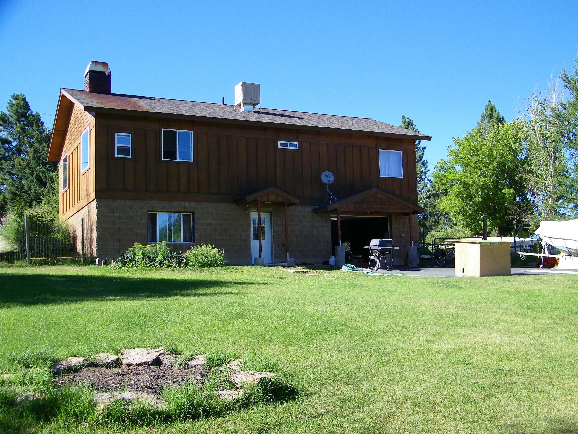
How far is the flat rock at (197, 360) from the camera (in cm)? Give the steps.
Edge pixels: (186, 363), (206, 360)
True size ≈ 21.8 cm
Apparent size = √((206 − 186)² + (363 − 360)²) = 20 px
Focal length ≈ 670 px
Depth = focal length × true size ÷ apparent size = 670 × 21.8 ÷ 20 = 730.3 cm
